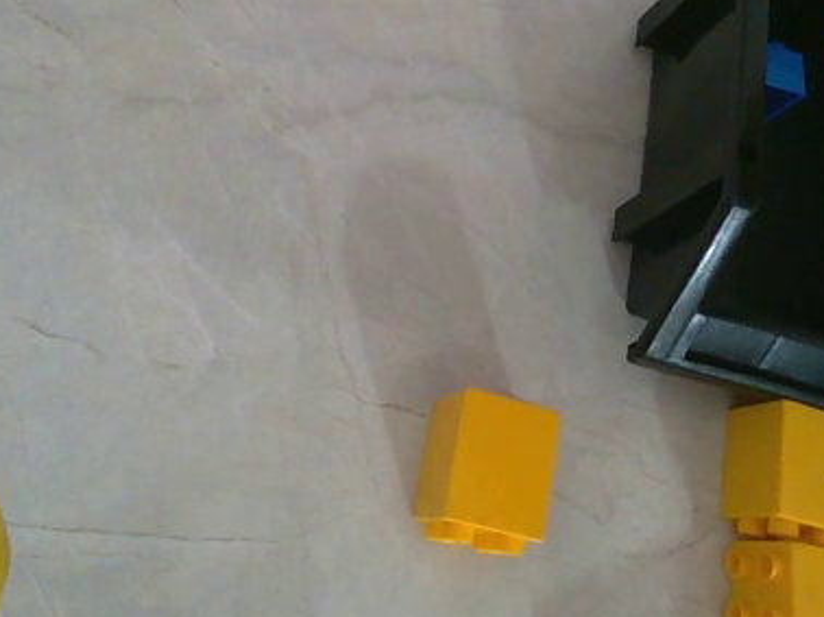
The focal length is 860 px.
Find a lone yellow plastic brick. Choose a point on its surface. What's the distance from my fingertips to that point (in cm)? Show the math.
Where the fingertips would meet: at (430, 518), depth ≈ 9.3 cm
Lone yellow plastic brick: at (489, 469), depth ≈ 24.8 cm
Forward = object depth - fingertip depth = 24.8 - 9.3 = 15.5 cm
Right of the fingertips ≈ 1.8 cm
Down from the fingertips ≈ 4.5 cm
Distance = √(forward² + right² + down²) = √(15.5² + 1.8² + 4.5²) = 16.2 cm
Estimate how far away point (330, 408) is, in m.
0.272
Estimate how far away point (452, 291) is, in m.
0.299
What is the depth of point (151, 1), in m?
0.302
